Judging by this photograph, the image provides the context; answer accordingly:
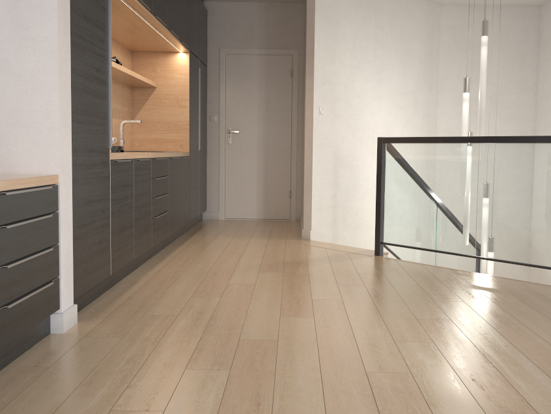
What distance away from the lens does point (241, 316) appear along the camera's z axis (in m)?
3.07

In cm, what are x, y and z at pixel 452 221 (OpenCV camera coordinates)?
(135, 11, 438)

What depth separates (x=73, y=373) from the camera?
2.29 metres

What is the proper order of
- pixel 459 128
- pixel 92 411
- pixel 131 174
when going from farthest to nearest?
pixel 459 128 → pixel 131 174 → pixel 92 411

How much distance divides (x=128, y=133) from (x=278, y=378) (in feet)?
13.8

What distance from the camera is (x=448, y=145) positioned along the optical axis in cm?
436

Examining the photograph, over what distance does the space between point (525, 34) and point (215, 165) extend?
417 cm

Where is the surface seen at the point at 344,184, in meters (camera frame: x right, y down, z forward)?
(0.72, -0.23, 6.00)

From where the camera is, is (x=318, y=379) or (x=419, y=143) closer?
(x=318, y=379)

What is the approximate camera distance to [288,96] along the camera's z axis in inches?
282

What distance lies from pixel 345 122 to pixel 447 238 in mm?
1967

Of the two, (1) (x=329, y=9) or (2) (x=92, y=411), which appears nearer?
(2) (x=92, y=411)

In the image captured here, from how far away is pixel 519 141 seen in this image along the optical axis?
3.94m

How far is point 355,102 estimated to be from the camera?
6023mm

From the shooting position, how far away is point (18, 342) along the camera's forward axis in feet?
8.04

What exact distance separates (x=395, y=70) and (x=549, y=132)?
6.56 ft

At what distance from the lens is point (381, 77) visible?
6.30 meters

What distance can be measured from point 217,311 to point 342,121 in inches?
128

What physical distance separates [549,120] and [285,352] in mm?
5497

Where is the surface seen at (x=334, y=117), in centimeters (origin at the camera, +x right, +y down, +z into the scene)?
(60, -91, 581)

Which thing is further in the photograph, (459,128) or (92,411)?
(459,128)

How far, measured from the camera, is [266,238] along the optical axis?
19.1 feet

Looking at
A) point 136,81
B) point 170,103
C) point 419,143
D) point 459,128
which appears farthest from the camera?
point 459,128
